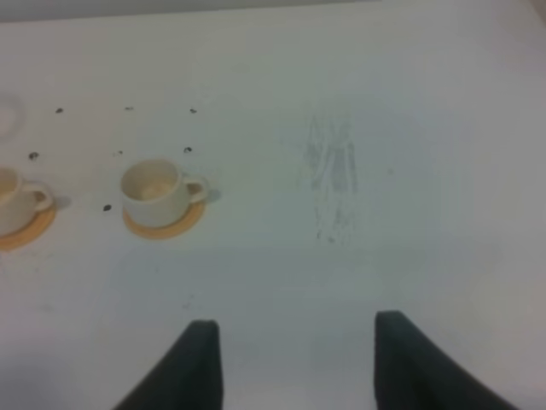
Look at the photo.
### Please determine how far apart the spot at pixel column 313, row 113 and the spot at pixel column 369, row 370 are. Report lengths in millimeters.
282mm

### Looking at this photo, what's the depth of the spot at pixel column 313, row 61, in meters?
0.600m

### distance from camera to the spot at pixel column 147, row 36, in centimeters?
66.8cm

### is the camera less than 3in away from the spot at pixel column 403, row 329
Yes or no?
no

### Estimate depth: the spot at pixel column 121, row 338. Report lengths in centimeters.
38.5cm

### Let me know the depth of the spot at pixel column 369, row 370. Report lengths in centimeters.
35.1cm

